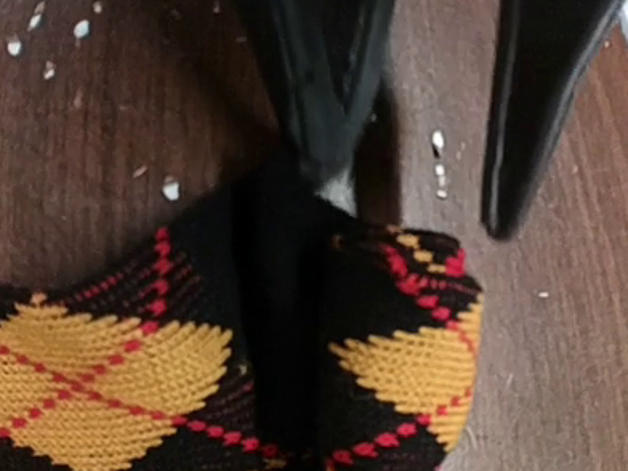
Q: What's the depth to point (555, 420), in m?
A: 0.125 m
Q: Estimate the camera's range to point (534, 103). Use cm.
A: 7.0 cm
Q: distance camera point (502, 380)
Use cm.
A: 12.2 cm
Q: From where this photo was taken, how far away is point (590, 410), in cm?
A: 13.0 cm
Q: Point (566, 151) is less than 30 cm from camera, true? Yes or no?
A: Yes
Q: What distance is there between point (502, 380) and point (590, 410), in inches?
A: 1.4 in
